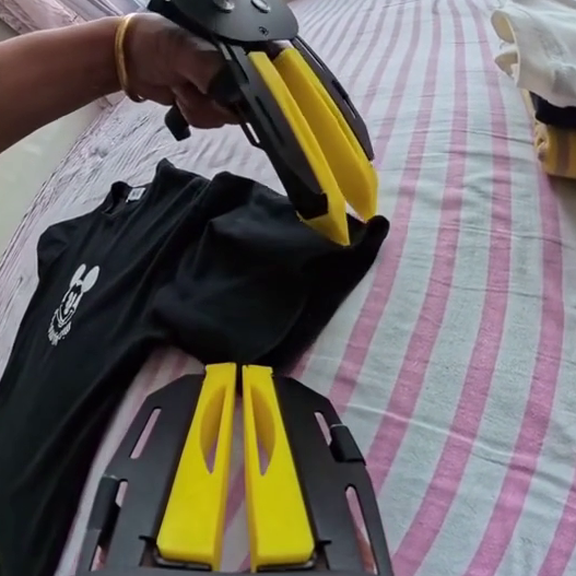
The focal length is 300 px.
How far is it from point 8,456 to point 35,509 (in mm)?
235

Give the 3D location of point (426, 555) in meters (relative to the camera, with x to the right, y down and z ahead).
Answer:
(0.085, 0.136, 0.115)

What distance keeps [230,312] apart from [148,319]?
0.134 m

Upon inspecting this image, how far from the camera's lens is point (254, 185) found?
1.170 feet

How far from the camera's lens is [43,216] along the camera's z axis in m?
1.242

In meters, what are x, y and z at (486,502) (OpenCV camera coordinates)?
(0.117, 0.106, 0.122)

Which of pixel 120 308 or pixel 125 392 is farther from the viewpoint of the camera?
pixel 120 308

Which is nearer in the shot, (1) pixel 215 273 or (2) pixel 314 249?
(2) pixel 314 249

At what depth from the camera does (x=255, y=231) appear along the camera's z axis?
30.2cm

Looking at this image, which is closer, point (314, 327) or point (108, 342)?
point (314, 327)

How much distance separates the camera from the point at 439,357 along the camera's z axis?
18.3cm

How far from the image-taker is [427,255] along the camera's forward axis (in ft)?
0.751

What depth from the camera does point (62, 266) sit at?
26.15 inches

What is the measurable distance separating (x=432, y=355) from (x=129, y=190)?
69.0 centimetres

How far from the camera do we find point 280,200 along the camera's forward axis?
0.321m

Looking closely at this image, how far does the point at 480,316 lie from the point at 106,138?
1680 millimetres

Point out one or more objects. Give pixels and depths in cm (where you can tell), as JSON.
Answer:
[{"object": "black t-shirt", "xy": [145, 295], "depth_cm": 37.5}, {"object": "pink-and-white striped bed", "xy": [539, 404]}]

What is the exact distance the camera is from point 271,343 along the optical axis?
0.764ft
